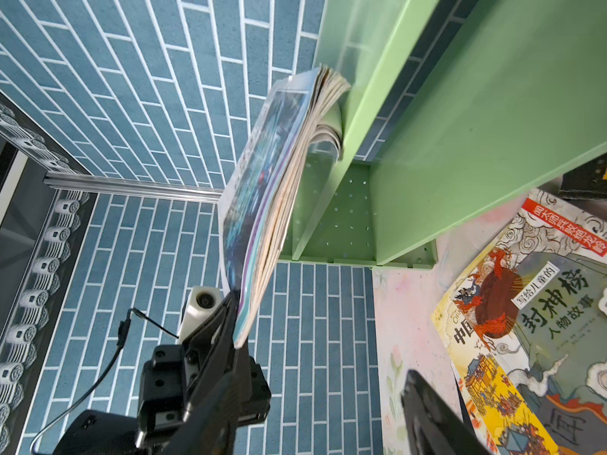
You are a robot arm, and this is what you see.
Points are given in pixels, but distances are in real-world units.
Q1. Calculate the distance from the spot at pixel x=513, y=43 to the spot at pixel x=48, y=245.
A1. Approx. 102.1 centimeters.

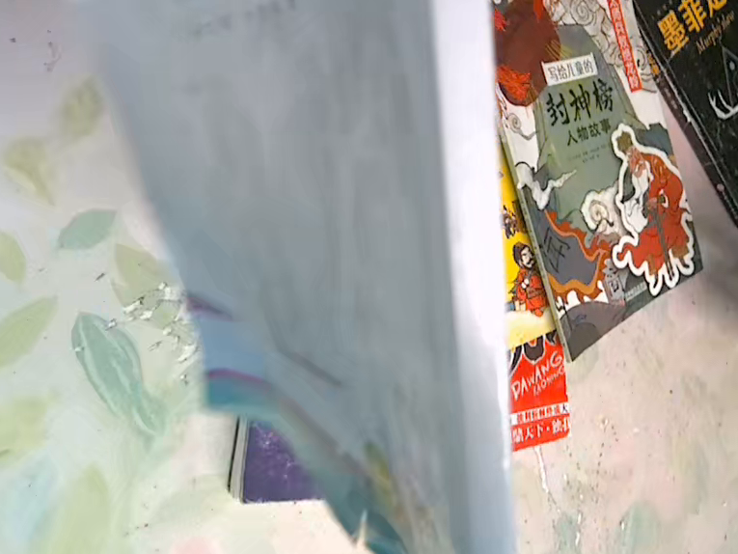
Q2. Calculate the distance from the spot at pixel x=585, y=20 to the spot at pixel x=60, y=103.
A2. Approx. 31.2 centimeters.

